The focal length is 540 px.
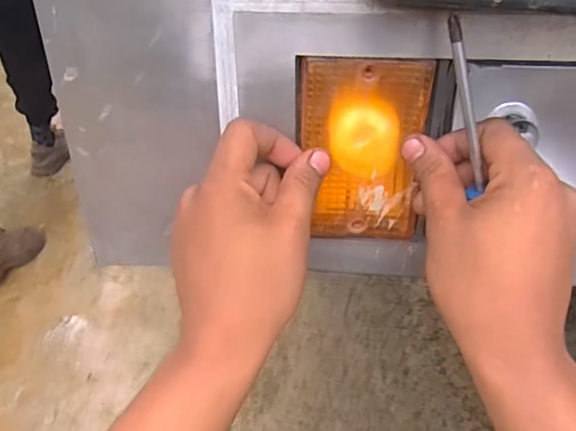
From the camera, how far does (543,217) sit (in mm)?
261

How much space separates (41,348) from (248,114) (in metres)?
1.05

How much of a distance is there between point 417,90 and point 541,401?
175mm

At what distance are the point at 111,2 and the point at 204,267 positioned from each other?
6.10 inches

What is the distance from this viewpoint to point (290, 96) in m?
0.32

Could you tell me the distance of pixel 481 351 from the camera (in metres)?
0.26

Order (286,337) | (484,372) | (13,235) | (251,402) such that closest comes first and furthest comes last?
(484,372) → (251,402) → (286,337) → (13,235)

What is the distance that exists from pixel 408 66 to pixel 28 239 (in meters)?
1.34

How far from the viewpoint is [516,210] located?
0.26 m

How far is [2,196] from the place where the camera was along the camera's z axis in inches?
67.28

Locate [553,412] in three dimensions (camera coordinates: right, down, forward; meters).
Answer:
(0.118, 0.088, 0.240)

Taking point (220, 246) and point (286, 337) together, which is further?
point (286, 337)

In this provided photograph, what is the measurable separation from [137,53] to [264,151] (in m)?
0.09

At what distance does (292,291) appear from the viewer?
0.956 ft

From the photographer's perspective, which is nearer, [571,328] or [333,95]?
[333,95]

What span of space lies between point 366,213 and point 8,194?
1660mm

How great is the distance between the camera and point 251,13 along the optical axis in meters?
0.30

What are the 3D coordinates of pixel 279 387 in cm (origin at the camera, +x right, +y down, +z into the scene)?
(-1.8, 34.8, 109.1)

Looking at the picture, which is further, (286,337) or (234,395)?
(286,337)

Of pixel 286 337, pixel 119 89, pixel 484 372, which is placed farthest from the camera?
pixel 286 337

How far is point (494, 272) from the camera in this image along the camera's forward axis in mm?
264

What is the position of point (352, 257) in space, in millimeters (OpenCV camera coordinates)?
(45, 30, 379)

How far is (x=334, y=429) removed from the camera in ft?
3.33
